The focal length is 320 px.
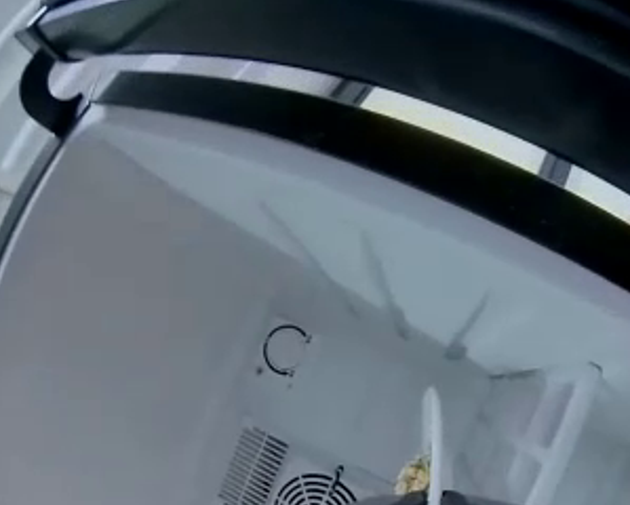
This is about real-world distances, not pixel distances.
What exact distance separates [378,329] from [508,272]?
19.4 cm

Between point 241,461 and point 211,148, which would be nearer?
point 211,148

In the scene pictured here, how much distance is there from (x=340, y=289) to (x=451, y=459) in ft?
0.571

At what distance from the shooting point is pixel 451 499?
74mm

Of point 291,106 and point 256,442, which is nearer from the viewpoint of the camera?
point 291,106

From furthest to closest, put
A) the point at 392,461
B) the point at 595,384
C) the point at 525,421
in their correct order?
the point at 392,461 > the point at 525,421 > the point at 595,384

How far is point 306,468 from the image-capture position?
242mm

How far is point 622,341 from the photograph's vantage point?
5.7cm

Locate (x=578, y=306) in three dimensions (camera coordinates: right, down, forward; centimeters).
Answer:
(6.5, 1.0, 6.1)

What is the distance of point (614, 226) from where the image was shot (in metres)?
0.059

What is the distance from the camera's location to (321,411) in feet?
0.845

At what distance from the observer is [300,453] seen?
24.9cm

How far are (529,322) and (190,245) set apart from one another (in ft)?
0.631

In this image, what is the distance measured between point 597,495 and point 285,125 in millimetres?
343

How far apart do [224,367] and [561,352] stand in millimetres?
274

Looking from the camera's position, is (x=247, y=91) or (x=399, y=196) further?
(x=247, y=91)

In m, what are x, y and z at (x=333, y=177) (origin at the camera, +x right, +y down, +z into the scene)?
(0.005, -0.020, 0.090)

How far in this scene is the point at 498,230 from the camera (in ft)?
0.228

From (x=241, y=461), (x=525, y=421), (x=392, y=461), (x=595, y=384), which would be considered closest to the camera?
(x=595, y=384)

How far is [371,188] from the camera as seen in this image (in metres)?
0.085

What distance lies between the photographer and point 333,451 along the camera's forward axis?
24.1cm

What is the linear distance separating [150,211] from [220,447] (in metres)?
0.223

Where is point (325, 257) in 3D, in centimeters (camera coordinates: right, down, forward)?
(0.4, 0.2, 14.2)
